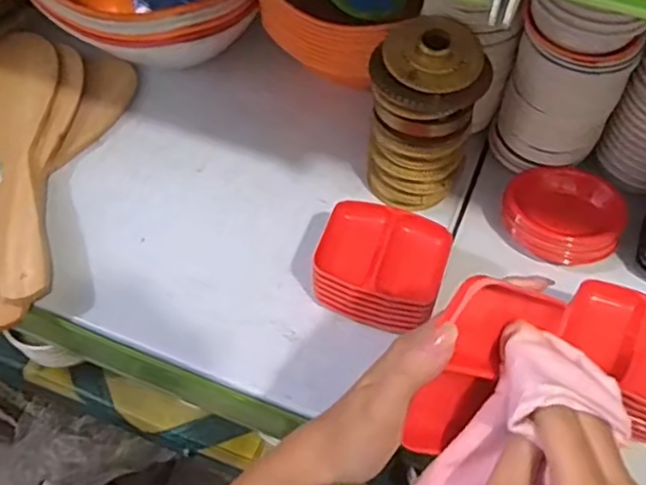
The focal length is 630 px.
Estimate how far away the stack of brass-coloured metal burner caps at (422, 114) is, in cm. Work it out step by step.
Edges: (451, 19), (385, 204)
Real span ~ 16.5 cm
Span in pixels = sqrt((451 - 385)**2 + (204 - 19)**2) = 196 px
Depth = focal length * real span / span in pixels = 630 * 16.5 / 196 = 53.0 cm
